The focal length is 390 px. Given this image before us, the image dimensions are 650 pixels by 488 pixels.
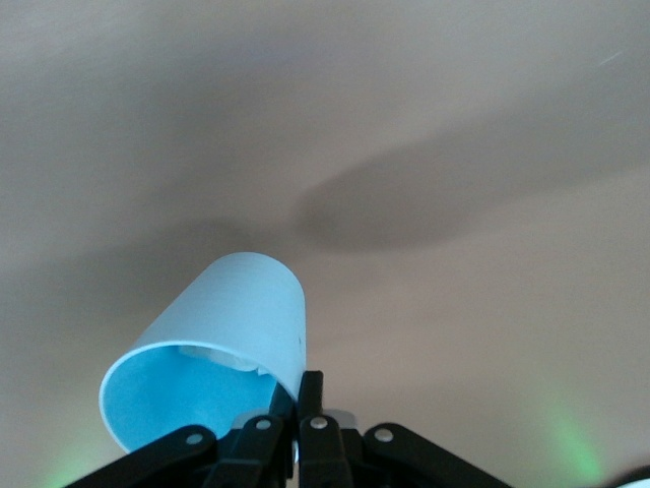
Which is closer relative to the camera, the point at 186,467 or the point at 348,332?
the point at 186,467

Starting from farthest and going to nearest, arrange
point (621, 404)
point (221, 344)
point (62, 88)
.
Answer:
point (621, 404) > point (62, 88) > point (221, 344)

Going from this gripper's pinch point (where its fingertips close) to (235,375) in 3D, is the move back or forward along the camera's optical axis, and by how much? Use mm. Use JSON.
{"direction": "forward", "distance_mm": 46}

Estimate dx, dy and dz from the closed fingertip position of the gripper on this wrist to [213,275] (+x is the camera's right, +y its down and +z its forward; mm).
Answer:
(-42, -46, 20)

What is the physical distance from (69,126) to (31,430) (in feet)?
1.268

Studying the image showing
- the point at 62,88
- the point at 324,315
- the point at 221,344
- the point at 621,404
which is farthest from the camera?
the point at 621,404

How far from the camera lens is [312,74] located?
212 millimetres

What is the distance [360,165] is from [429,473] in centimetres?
18.1

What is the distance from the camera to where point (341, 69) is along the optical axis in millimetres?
210

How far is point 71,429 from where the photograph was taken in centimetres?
43.2

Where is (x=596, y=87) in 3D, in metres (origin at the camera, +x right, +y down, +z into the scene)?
(0.146, -0.086, 0.212)

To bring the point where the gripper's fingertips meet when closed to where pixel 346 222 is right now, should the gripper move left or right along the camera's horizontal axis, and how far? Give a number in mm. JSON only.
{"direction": "right", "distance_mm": 24}

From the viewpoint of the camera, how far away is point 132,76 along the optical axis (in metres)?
0.214

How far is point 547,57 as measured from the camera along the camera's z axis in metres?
0.203

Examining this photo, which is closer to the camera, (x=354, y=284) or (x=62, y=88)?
(x=62, y=88)

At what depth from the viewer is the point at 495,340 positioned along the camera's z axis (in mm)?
331

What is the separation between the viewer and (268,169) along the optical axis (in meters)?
0.245

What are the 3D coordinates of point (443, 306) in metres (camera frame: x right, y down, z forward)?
(0.091, 0.048, 0.310)

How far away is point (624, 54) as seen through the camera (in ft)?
0.661

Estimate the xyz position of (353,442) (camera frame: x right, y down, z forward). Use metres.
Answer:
(0.008, 0.058, 0.114)

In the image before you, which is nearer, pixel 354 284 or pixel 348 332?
pixel 354 284

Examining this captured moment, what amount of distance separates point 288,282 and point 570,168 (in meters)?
0.185

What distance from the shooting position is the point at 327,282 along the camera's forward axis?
0.977ft

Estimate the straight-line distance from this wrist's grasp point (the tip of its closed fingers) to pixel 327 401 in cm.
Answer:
24.6

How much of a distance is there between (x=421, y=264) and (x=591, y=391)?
237mm

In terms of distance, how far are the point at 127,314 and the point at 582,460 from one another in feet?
1.670
